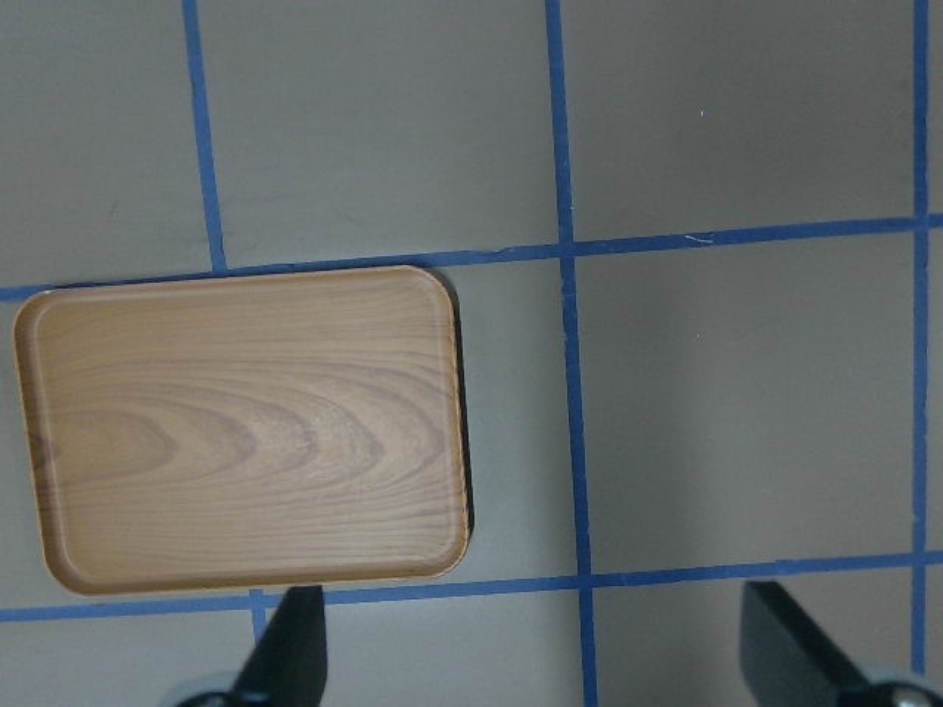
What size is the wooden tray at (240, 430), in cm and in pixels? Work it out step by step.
Real size ≈ 31.1 cm
Edges: (32, 446), (460, 419)
Size in the image = sqrt((460 - 32)^2 + (446 - 419)^2) = 429 px
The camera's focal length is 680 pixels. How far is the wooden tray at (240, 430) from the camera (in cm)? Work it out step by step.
Distance from the camera = focal length * real size / size in the image = 680 * 31.1 / 429 = 49.3 cm
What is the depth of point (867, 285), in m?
0.474
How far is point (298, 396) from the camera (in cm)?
48.9
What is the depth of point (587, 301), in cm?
47.9
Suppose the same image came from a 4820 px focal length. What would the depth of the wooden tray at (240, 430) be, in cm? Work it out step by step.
Distance from the camera = focal length * real size / size in the image = 4820 * 31.1 / 429 = 349.4 cm
